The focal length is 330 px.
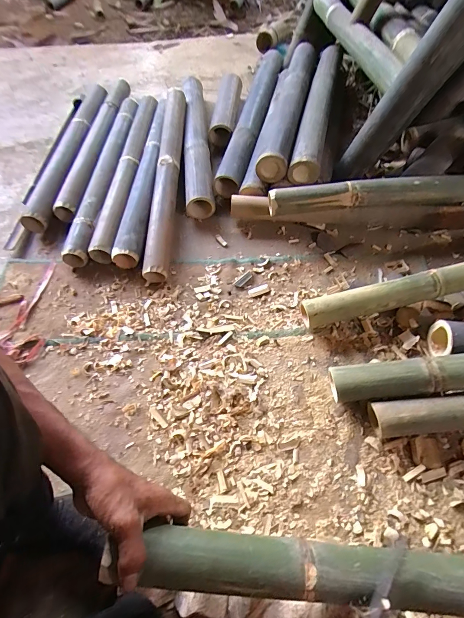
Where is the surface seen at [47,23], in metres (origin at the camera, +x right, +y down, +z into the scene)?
(-0.869, -1.343, 1.527)

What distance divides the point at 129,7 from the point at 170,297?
1.72 meters

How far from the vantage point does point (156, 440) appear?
561mm

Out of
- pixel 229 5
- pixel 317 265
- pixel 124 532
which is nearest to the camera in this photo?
pixel 124 532

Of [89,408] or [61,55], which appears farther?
[61,55]

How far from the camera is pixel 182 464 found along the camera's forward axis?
1.767 ft

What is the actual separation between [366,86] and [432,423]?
102.2 cm

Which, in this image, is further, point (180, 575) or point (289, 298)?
point (289, 298)

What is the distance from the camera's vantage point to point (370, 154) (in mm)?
779

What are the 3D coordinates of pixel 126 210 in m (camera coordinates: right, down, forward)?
(-0.246, -0.229, 0.758)

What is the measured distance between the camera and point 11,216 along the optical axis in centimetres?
81.8

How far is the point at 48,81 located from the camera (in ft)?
3.88

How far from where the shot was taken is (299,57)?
3.221 ft

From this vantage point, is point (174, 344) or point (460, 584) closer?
point (460, 584)

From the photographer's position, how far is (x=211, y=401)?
586mm

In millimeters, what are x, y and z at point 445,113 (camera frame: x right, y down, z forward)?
(578, -530, 879)

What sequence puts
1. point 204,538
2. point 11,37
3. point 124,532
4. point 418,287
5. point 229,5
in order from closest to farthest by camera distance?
1. point 124,532
2. point 204,538
3. point 418,287
4. point 11,37
5. point 229,5

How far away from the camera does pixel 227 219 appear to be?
2.677 ft

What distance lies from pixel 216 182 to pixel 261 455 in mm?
632

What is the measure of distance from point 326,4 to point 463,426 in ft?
3.69

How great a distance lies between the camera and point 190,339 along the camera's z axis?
2.140 feet

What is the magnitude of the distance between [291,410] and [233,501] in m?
0.17

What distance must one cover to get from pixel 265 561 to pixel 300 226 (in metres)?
0.67
